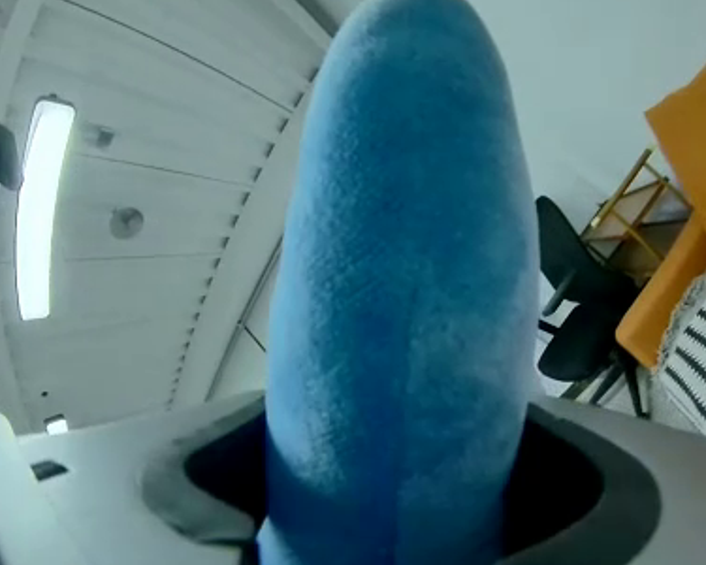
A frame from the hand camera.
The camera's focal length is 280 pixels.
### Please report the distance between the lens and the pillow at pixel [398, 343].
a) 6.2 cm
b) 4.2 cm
a

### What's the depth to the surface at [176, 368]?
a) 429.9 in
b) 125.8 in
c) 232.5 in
b

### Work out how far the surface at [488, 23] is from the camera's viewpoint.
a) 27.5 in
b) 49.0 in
a

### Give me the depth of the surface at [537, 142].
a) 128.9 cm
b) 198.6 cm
a

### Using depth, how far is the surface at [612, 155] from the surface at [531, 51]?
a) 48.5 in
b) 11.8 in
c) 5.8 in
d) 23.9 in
d

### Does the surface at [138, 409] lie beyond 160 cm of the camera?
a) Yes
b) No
a

